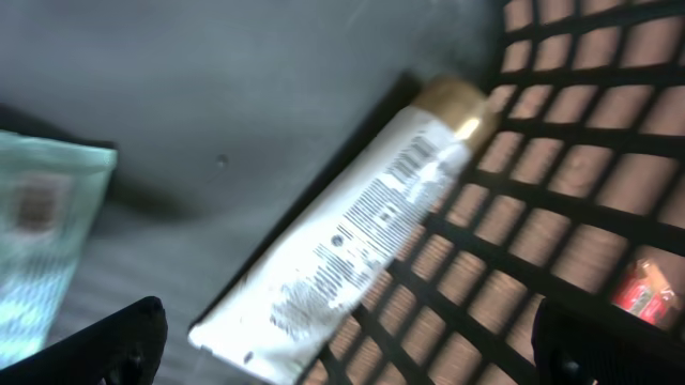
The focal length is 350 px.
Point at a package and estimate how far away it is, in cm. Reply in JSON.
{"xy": [268, 327], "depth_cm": 20.7}
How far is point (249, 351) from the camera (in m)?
0.212
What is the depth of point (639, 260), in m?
0.131
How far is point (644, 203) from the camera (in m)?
0.138
